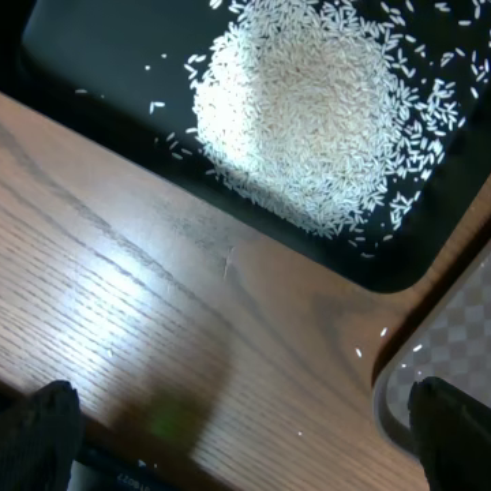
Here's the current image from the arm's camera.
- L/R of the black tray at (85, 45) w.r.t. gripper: left
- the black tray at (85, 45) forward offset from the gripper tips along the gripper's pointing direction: 0.20 m
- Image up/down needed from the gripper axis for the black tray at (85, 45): up
